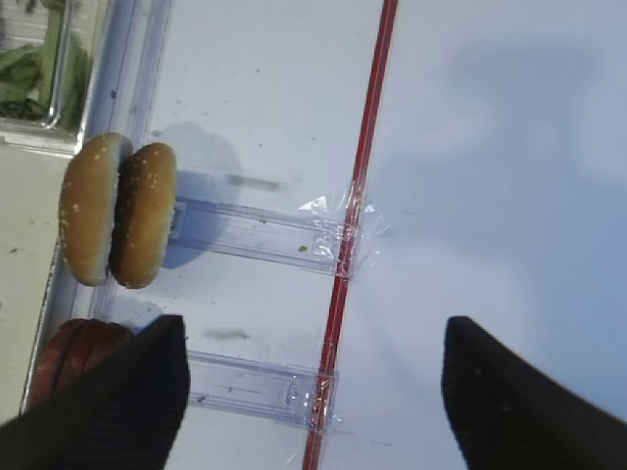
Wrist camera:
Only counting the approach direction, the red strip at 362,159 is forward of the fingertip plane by 24.8 cm.
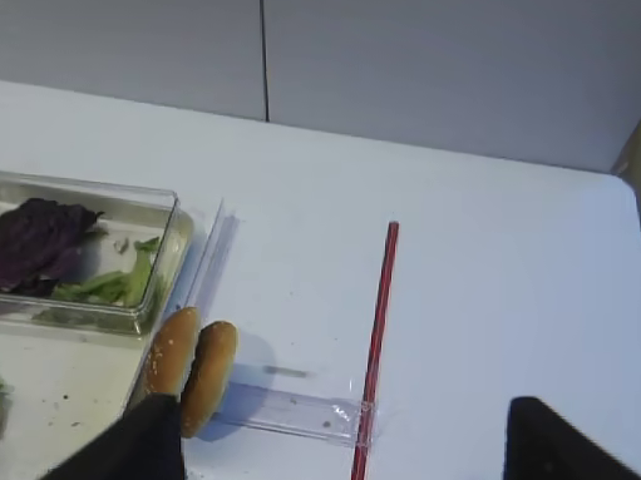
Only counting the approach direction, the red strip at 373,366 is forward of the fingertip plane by 38.3 cm.
